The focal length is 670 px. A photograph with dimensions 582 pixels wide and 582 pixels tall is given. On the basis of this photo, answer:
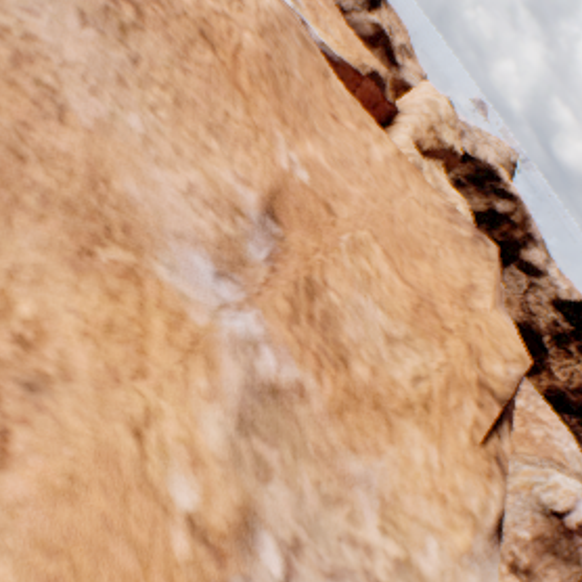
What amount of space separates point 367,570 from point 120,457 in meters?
2.72

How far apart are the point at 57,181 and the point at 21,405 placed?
7.82 feet

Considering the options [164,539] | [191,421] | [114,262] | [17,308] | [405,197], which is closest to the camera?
[164,539]

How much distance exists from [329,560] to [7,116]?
4361 millimetres

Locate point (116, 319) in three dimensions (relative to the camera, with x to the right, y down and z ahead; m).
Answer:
(-1.31, 0.21, 4.81)

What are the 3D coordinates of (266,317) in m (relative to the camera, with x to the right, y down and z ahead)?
(-0.25, 0.24, 6.16)

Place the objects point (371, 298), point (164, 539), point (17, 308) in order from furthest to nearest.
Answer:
point (371, 298) → point (17, 308) → point (164, 539)

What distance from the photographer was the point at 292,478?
548 centimetres

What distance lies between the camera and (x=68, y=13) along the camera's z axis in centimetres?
635

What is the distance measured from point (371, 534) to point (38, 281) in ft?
11.7

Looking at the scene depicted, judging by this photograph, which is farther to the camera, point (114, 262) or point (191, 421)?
point (114, 262)

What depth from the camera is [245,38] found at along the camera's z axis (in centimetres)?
845

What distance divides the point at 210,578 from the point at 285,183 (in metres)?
4.58

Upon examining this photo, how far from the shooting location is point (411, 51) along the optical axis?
246ft

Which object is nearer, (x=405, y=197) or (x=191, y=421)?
(x=191, y=421)

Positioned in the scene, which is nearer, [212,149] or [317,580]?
[317,580]

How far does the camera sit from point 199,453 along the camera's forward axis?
4.71 metres

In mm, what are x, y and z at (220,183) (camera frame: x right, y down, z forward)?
(-721, -1044, 6594)

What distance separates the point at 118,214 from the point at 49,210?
0.67 metres

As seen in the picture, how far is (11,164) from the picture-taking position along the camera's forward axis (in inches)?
192

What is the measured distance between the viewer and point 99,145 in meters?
5.80

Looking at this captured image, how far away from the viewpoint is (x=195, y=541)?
4132 millimetres

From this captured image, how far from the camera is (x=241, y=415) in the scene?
5314mm
